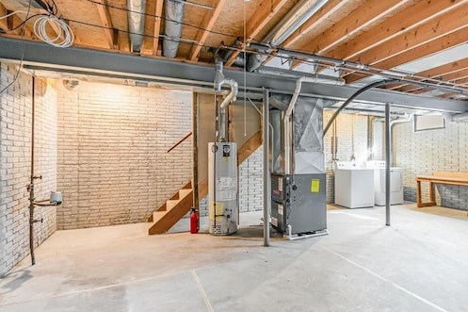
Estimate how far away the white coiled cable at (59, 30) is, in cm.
251.4
